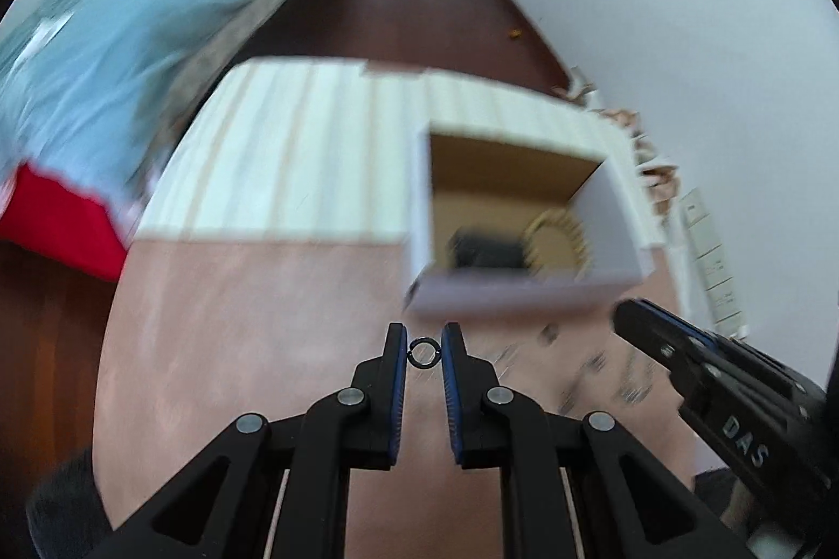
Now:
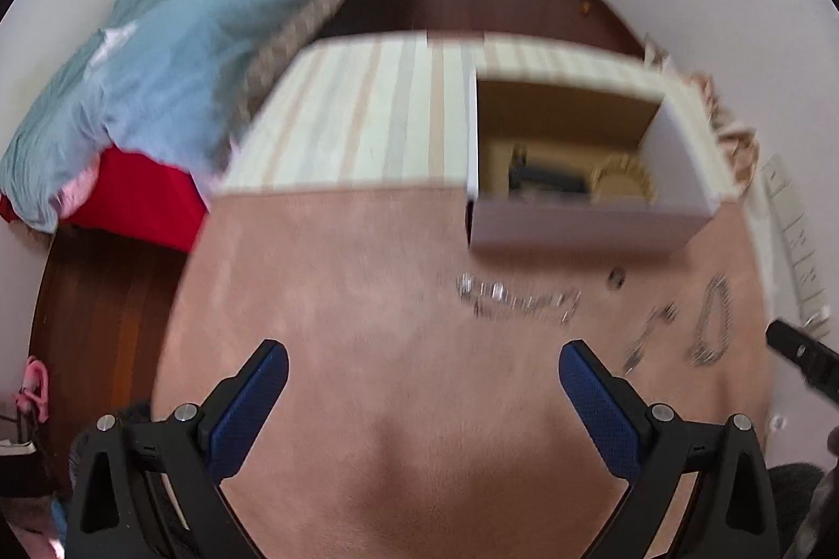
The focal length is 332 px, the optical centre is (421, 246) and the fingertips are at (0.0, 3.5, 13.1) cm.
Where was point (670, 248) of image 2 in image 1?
[600, 304]
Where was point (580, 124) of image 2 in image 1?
[517, 181]
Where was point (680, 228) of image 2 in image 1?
[612, 290]
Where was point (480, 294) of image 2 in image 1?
[420, 356]
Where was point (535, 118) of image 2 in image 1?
[473, 174]
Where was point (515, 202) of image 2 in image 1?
[460, 278]
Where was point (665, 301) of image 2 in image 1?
[594, 351]
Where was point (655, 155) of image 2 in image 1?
[590, 214]
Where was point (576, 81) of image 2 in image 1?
[518, 138]
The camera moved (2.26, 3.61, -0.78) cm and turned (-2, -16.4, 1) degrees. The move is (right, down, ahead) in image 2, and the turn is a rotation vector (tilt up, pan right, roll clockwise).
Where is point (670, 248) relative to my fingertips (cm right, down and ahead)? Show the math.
Match in image 1: (600, 304)
Lens distortion: too large to triangulate
Estimated depth ~ 21.3 cm
Right of the camera ~ 20.2 cm
Down from the camera ~ 0.2 cm
From the fingertips = (right, down, depth) - fingertips = (20.2, 0.2, 21.3) - (0.0, 3.5, 13.1) = (20.2, -3.3, 8.2) cm
Between the fingers? no
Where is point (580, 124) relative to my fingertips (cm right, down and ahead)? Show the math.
Match in image 1: (517, 181)
Lens distortion: too large to triangulate
Estimated depth ~ 25.8 cm
Right of the camera ~ 14.3 cm
Down from the camera ~ -10.9 cm
From the fingertips = (right, down, depth) - fingertips = (14.3, -10.9, 25.8) - (0.0, 3.5, 13.1) = (14.3, -14.4, 12.7) cm
Between the fingers? no
